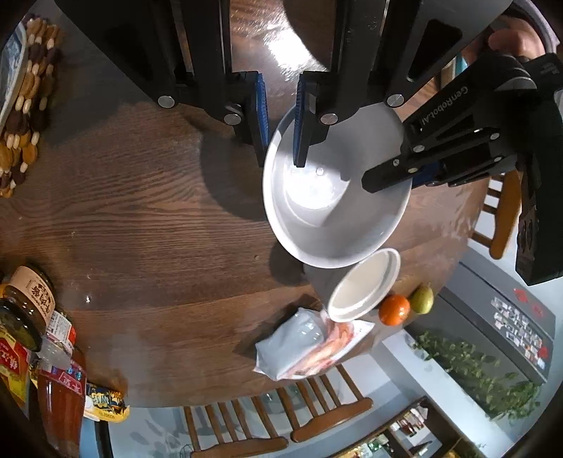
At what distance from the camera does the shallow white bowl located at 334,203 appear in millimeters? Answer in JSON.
{"answer_mm": 179}
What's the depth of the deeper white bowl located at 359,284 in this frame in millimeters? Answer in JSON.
{"answer_mm": 208}
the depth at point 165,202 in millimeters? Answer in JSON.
{"answer_mm": 143}
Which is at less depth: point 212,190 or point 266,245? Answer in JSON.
{"answer": "point 212,190"}
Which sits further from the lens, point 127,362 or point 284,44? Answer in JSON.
{"answer": "point 127,362"}
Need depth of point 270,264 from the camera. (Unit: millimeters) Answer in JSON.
{"answer_mm": 206}
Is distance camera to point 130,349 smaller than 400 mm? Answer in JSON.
{"answer": true}
